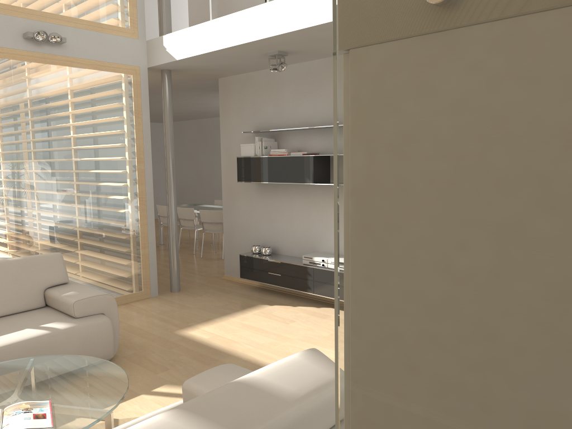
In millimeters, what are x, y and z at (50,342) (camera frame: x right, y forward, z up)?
(-1682, 3539, -912)

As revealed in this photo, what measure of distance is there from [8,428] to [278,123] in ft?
14.2

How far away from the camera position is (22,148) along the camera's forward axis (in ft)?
15.7

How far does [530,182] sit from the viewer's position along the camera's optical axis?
0.97ft

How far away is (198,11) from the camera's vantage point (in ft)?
22.0

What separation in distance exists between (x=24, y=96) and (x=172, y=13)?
5.28 m

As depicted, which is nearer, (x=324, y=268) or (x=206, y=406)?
(x=206, y=406)

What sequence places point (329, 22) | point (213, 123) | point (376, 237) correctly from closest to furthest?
point (376, 237), point (329, 22), point (213, 123)

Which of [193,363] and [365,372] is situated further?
[193,363]

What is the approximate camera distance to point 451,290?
1.10 ft

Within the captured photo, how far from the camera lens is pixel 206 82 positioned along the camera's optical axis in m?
6.87

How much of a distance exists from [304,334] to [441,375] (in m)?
4.37

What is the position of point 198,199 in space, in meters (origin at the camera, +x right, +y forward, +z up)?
(-2.36, 13.30, 0.40)

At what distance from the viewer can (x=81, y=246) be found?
5280mm

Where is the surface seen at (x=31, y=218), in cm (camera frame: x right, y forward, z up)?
(-251, 489, -4)

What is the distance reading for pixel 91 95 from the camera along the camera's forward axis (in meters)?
5.26

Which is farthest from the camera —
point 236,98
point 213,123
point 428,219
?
point 213,123

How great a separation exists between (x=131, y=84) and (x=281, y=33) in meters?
2.14

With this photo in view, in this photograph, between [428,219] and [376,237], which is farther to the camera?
[376,237]

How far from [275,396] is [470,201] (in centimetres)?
154

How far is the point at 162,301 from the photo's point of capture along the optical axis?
575cm

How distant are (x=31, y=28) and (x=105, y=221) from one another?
2.05 metres

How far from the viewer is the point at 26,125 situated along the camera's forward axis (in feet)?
15.8
